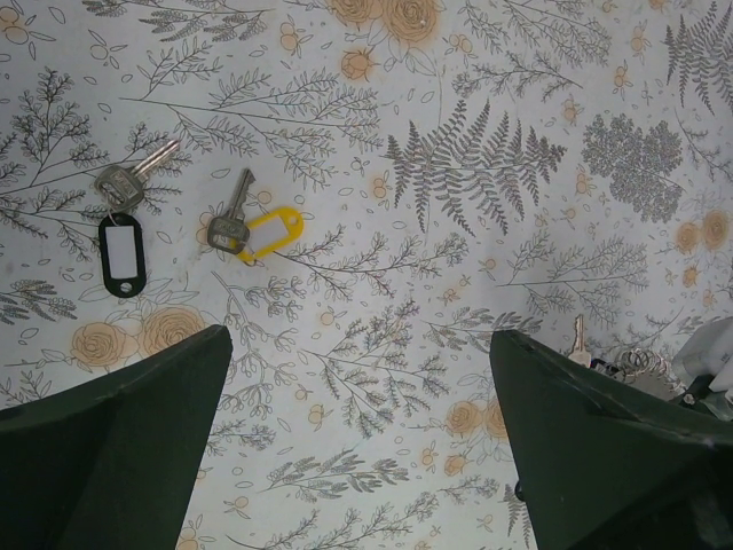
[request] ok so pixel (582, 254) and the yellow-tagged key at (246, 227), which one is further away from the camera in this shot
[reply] pixel (582, 254)
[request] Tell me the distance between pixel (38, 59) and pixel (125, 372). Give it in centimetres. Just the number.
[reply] 22.3
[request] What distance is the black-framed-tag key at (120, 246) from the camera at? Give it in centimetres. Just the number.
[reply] 25.1
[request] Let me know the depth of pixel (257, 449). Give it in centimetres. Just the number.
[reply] 29.4
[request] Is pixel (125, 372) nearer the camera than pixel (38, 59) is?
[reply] Yes.
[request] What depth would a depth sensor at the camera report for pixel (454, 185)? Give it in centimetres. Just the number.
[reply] 32.5
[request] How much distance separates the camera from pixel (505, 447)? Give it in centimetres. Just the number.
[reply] 36.9
